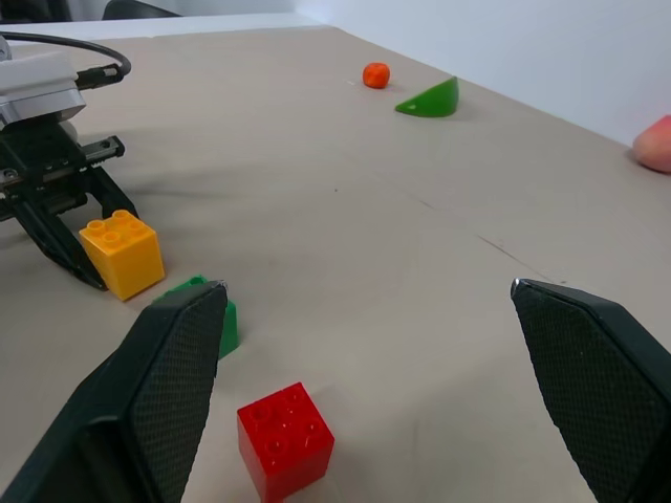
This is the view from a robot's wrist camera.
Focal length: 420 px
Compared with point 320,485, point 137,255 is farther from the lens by 2.0 inches.
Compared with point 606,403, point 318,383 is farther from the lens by 6.0 inches.
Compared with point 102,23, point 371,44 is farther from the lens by 5.9 inches.
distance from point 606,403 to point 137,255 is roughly 9.0 inches
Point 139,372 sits 2.4 inches from the camera.
